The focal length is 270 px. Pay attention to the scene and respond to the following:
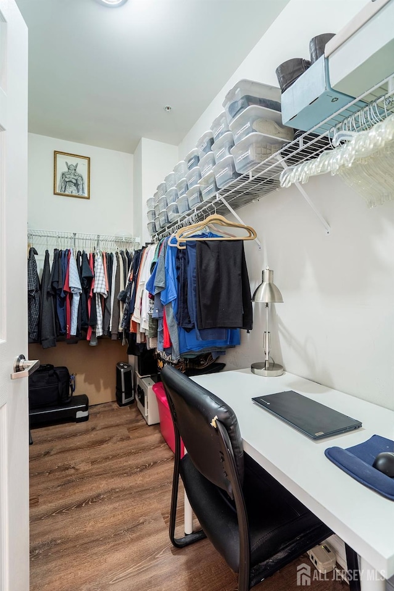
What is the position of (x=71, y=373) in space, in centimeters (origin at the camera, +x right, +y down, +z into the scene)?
(-137, 85, 292)

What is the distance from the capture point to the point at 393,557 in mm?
438

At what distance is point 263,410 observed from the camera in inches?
39.3

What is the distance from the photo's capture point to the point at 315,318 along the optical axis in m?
1.34

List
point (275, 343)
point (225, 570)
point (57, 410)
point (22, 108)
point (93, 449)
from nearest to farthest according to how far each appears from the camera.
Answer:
point (22, 108), point (225, 570), point (275, 343), point (93, 449), point (57, 410)

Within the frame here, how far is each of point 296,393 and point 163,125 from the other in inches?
106

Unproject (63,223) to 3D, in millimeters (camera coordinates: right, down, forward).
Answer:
(-1462, -783, 2914)

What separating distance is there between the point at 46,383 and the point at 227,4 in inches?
124

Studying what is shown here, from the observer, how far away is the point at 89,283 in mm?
2680

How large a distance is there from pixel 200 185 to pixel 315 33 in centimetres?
93

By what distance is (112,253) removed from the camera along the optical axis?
9.36 feet

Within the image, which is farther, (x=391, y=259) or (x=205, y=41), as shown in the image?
(x=205, y=41)

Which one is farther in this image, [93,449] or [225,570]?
[93,449]

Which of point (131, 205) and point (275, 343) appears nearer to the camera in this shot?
point (275, 343)

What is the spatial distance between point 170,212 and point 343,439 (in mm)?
1970

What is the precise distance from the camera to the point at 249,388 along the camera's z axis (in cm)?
125

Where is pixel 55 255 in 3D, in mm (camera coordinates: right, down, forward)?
(-1349, -377, 2548)

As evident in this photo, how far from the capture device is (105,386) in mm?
3063

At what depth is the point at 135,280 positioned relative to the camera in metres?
2.44

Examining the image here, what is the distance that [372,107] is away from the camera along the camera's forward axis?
836 mm

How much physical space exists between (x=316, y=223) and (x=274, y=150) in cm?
41

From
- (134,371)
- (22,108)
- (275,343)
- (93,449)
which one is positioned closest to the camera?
(22,108)

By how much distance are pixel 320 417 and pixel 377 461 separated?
11.0 inches
